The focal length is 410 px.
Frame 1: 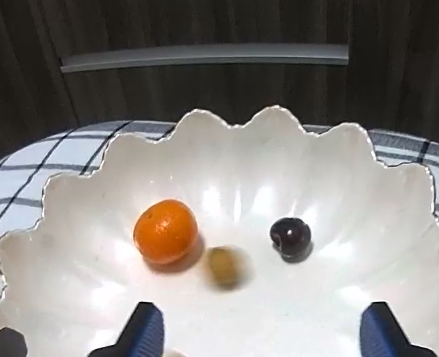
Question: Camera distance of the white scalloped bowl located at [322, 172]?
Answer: Approximately 29.1 cm.

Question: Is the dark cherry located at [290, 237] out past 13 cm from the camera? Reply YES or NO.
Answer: YES.

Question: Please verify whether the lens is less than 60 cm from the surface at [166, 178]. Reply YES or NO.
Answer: YES.

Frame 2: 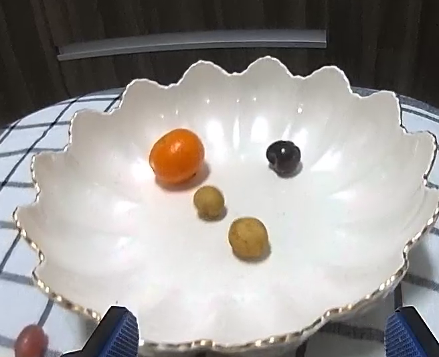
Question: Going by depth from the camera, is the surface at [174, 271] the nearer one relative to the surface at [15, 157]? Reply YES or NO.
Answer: YES.

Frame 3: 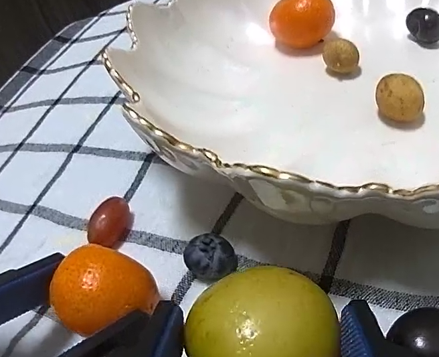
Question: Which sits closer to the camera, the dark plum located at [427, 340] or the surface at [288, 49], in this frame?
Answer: The dark plum located at [427, 340].

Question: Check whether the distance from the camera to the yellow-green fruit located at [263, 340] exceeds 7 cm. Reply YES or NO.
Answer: YES.

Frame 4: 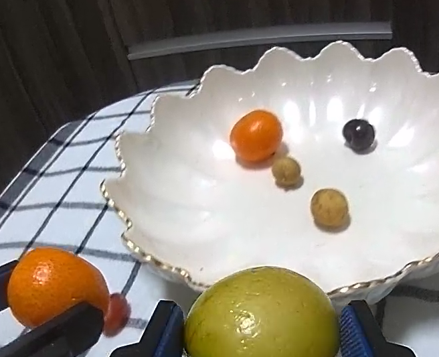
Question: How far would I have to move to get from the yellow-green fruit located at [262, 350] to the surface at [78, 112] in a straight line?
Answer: Approximately 107.7 cm.

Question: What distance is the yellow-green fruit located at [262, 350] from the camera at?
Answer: Approximately 9.9 cm.

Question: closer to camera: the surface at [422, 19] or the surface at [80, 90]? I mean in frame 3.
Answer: The surface at [422, 19].

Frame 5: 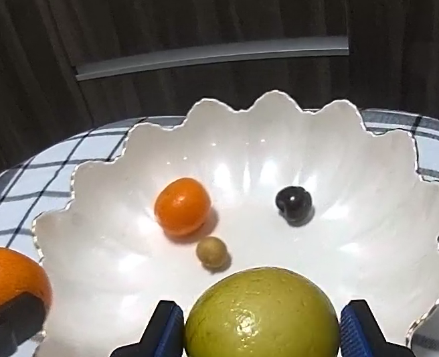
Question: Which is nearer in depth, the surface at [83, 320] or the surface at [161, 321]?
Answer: The surface at [161, 321].

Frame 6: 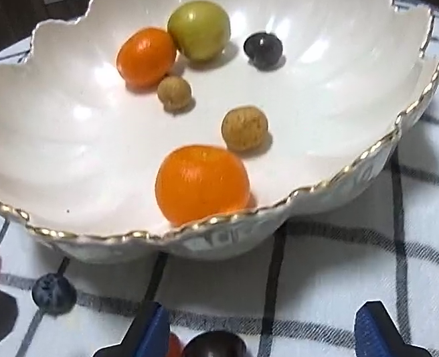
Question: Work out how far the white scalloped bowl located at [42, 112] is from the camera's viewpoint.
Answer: Approximately 27.3 cm.

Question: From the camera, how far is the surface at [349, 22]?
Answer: Approximately 25.9 cm.

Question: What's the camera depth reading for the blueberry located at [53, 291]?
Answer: Approximately 18.8 cm.

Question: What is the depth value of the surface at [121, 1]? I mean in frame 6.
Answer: Approximately 32.0 cm.

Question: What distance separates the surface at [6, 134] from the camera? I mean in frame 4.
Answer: Approximately 101.8 cm.

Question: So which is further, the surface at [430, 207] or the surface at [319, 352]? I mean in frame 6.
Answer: The surface at [430, 207].

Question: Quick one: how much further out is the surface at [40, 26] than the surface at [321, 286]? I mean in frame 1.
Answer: Approximately 49.8 cm.

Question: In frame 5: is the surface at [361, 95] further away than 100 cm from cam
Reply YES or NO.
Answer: NO.

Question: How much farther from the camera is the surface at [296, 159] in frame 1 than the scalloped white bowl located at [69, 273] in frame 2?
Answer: 6.4 cm.

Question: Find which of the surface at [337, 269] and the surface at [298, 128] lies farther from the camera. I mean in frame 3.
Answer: The surface at [298, 128].

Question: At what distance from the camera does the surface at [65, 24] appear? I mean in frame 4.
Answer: Approximately 89.8 cm.

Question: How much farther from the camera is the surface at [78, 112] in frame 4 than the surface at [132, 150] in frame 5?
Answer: 72.3 cm.

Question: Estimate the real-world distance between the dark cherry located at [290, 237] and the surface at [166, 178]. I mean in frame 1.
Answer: Approximately 11.0 cm.

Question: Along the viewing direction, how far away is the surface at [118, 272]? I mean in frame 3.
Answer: Approximately 14.4 cm.

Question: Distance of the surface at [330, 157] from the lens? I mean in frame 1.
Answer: Approximately 28.7 cm.

